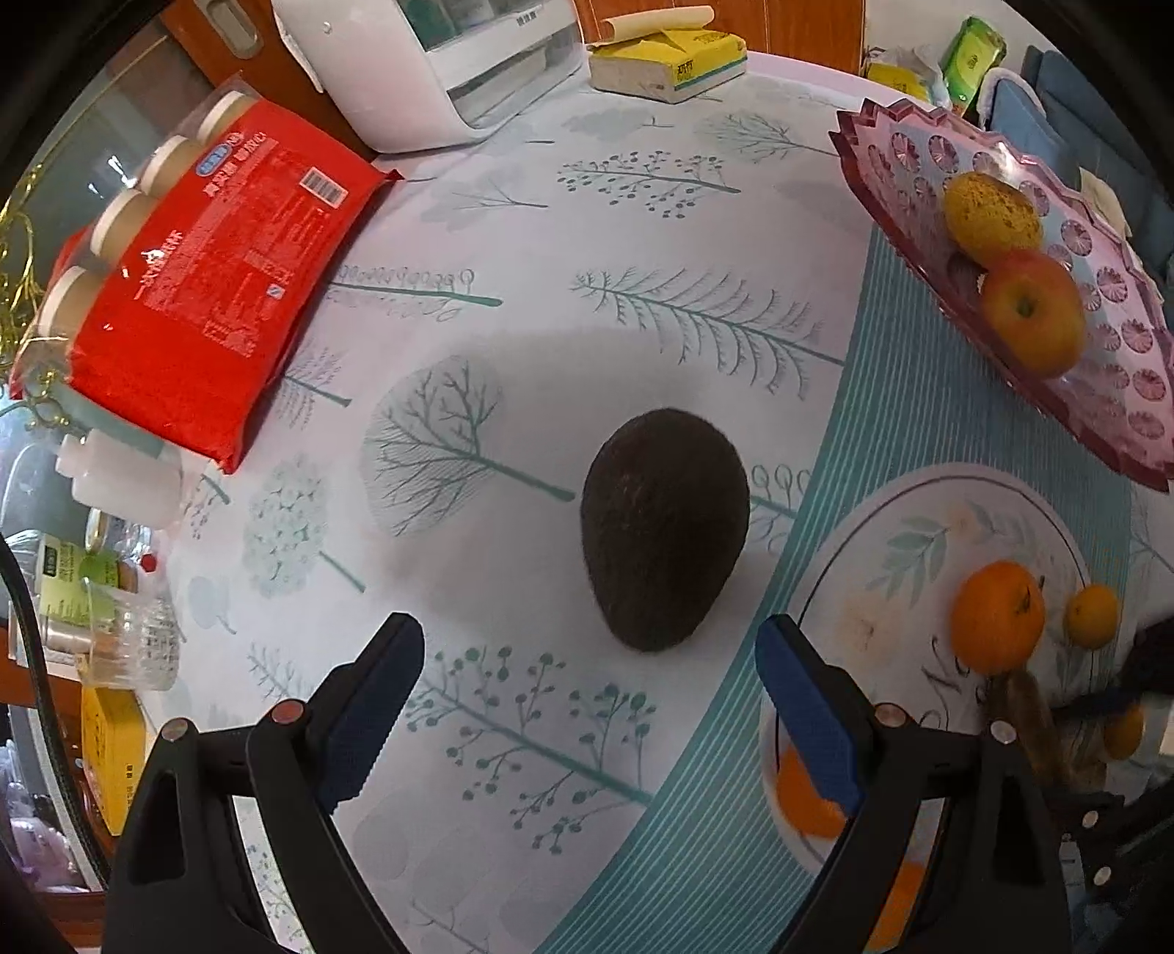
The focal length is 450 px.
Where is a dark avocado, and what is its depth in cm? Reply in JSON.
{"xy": [666, 494], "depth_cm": 13.2}
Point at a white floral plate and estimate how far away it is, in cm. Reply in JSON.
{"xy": [874, 597], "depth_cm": 15.0}
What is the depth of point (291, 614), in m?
0.207
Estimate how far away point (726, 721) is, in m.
0.150
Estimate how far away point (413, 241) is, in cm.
27.9
